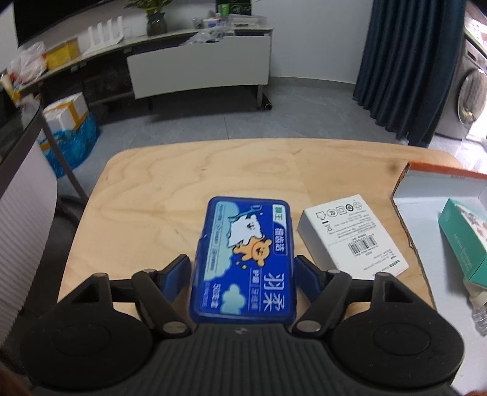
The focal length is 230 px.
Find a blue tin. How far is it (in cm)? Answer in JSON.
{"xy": [244, 277], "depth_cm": 12.6}
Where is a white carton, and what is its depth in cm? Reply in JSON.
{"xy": [342, 234], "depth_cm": 15.2}
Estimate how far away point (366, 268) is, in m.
0.13
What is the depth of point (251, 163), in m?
0.24
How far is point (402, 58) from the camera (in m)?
0.77
